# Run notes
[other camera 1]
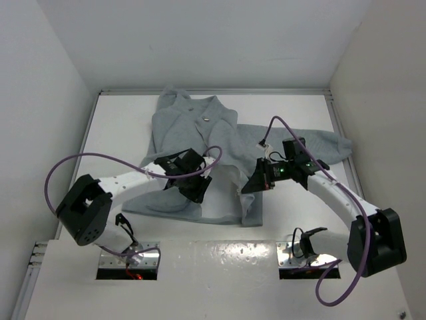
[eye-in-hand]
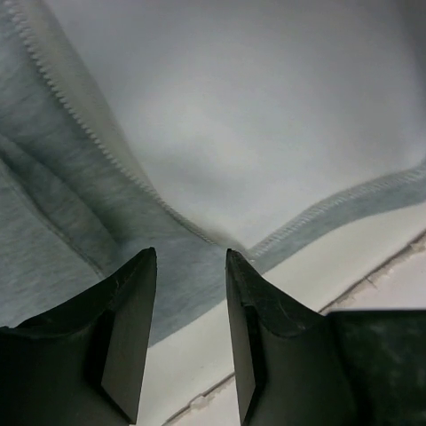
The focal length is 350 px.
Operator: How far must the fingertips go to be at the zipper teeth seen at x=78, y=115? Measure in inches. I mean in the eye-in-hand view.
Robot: Approximately 3.1 in
